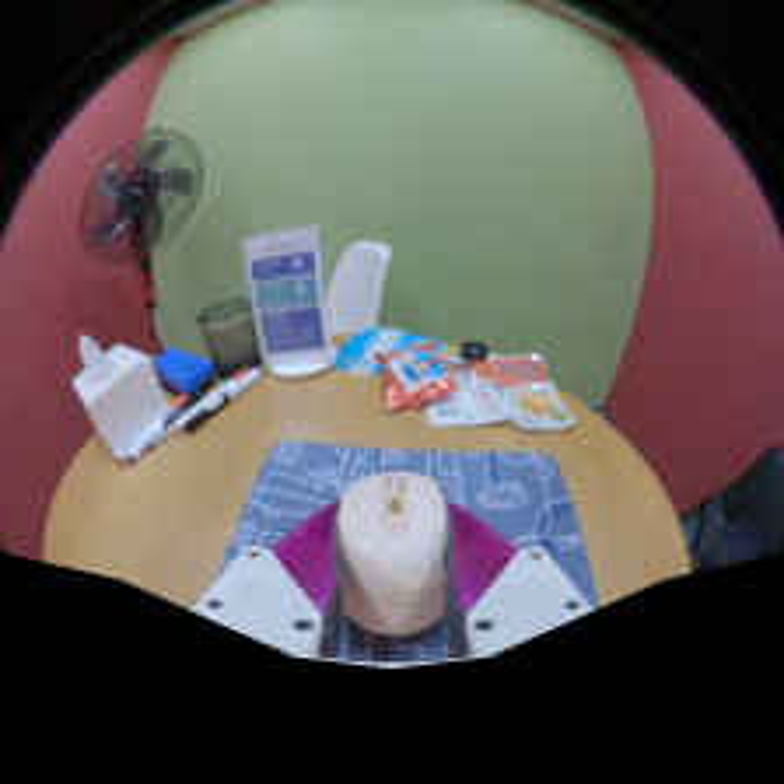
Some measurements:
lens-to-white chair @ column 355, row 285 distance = 83.8 centimeters.
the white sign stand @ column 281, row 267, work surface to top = 18.8 centimeters.
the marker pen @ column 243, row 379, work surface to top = 1.5 centimeters.
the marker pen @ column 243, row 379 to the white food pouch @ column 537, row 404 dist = 39.4 centimeters.
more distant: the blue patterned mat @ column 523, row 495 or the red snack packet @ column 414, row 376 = The red snack packet.
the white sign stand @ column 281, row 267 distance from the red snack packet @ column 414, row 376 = 21.8 centimeters.
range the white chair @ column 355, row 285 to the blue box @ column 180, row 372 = 58.8 centimeters.
